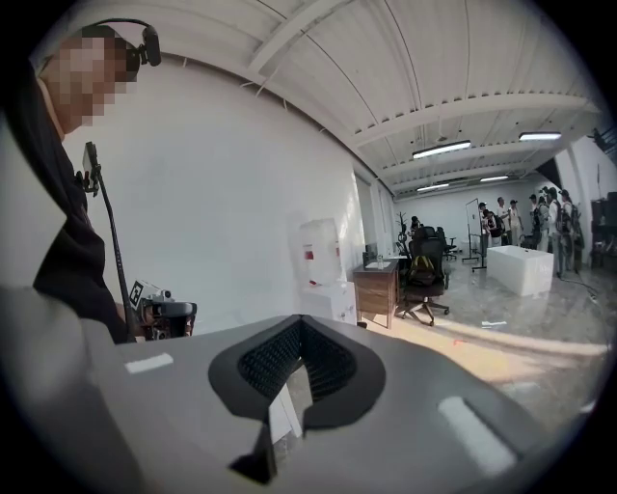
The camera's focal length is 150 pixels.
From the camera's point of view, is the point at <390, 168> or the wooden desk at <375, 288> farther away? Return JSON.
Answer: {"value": "point at <390, 168>"}
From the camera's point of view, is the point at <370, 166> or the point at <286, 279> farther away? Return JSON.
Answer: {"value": "point at <370, 166>"}
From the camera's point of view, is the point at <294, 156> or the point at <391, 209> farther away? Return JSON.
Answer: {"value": "point at <391, 209>"}
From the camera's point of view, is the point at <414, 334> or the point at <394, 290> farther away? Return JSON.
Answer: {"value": "point at <394, 290>"}
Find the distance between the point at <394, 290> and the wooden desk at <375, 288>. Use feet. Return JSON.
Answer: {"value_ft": 1.1}
